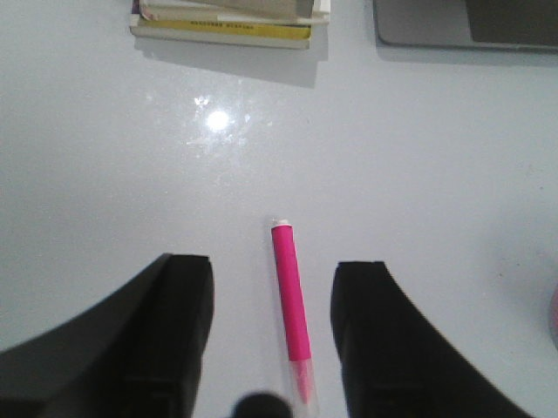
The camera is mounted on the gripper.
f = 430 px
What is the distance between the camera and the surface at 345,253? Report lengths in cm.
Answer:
32.6
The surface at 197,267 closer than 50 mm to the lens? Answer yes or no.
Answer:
No
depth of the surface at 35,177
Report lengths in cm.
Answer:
32.7
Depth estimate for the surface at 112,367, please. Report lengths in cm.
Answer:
7.2
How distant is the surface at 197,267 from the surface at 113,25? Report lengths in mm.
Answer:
333
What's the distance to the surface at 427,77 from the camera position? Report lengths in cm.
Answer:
37.9
